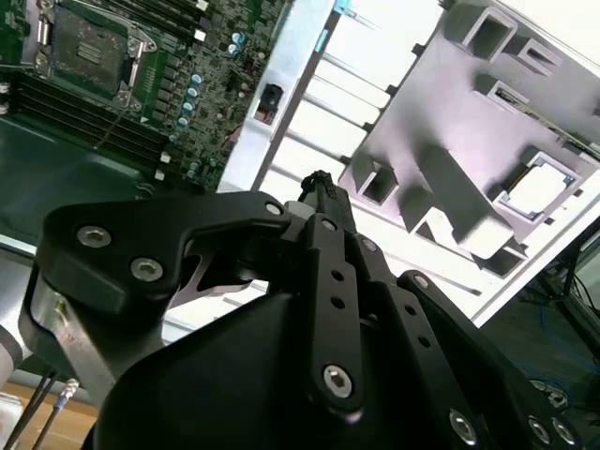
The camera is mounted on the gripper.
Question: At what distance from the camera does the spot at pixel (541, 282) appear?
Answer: About 1.172 m.

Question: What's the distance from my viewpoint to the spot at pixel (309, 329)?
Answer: About 0.074 m.

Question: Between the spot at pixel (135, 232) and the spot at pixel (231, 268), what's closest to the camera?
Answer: The spot at pixel (135, 232).

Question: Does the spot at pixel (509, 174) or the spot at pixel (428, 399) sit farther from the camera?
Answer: The spot at pixel (509, 174).

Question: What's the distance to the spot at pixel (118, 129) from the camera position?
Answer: About 0.349 m.

